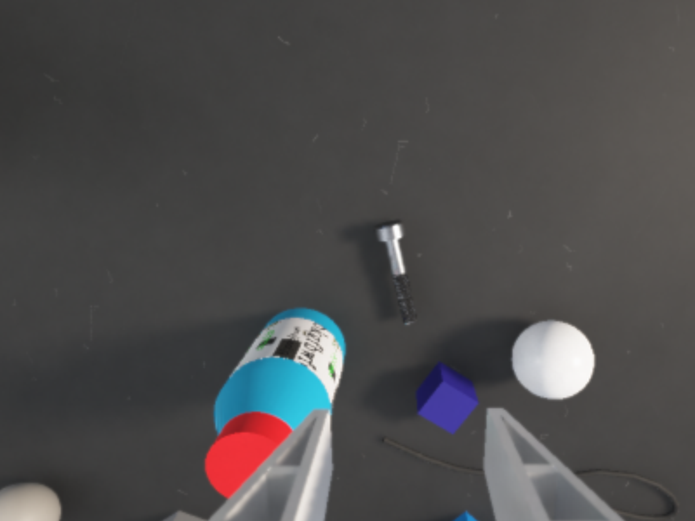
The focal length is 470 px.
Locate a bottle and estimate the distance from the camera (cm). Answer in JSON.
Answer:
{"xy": [273, 393], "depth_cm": 18.2}

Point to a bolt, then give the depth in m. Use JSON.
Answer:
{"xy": [397, 264], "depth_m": 0.235}

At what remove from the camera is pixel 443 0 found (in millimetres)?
215

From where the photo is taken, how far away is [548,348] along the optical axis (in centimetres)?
21.4

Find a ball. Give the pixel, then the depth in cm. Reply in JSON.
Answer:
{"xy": [553, 360], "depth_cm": 21.2}

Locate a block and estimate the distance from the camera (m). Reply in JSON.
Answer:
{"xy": [445, 398], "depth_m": 0.238}

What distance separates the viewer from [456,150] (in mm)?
230

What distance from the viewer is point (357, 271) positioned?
0.820ft

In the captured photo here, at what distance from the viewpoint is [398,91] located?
0.743ft

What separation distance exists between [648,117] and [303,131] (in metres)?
0.166

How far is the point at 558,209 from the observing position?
0.758 ft

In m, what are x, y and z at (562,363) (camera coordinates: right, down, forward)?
(0.102, 0.049, 0.210)

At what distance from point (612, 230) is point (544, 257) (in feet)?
0.120

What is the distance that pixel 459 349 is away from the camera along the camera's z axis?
0.836 ft

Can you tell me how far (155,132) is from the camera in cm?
24.3

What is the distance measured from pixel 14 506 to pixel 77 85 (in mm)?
227

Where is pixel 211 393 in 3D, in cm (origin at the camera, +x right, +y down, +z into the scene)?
(-7.7, 7.7, 27.6)
